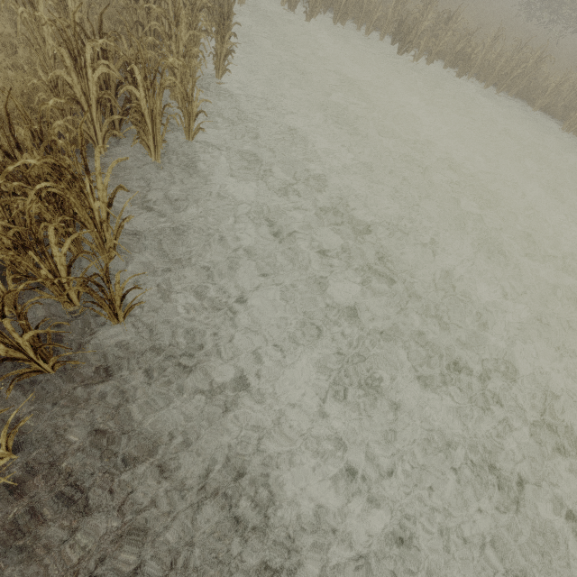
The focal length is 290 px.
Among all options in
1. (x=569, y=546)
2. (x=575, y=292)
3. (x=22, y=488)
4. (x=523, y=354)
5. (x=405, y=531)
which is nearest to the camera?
(x=22, y=488)

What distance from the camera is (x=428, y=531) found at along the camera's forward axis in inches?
138

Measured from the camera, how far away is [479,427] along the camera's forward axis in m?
4.47

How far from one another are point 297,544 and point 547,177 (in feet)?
46.8

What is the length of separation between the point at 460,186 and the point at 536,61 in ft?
32.3

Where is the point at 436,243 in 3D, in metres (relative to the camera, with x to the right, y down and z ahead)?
(3.47, -1.04, 6.75)

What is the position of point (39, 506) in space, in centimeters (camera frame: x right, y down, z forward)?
(-231, 202, 268)

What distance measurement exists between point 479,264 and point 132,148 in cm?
786

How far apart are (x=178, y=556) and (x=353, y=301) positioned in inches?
156

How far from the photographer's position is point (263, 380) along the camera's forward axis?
3.89m

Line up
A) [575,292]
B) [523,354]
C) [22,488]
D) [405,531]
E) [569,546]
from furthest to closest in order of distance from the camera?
1. [575,292]
2. [523,354]
3. [569,546]
4. [405,531]
5. [22,488]

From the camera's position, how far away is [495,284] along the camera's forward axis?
21.6 ft

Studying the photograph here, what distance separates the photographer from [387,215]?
6750 millimetres

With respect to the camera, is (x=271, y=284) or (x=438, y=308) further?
(x=438, y=308)

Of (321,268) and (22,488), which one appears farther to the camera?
(321,268)

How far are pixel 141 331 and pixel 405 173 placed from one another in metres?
7.75

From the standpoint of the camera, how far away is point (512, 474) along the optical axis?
4215mm

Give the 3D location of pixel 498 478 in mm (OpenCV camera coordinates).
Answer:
(2994, 2711, 4121)

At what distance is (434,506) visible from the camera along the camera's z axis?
3.68 metres

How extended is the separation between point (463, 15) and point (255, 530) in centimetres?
2893

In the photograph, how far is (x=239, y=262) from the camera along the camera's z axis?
15.7 ft

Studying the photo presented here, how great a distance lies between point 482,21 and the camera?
19.6 metres
